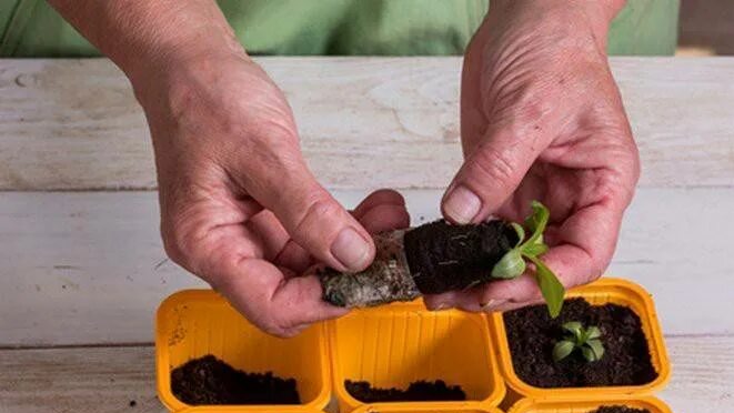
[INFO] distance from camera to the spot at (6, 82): 1168 millimetres.
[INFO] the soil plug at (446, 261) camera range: 969 millimetres.
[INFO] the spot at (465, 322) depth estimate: 1043 millimetres.
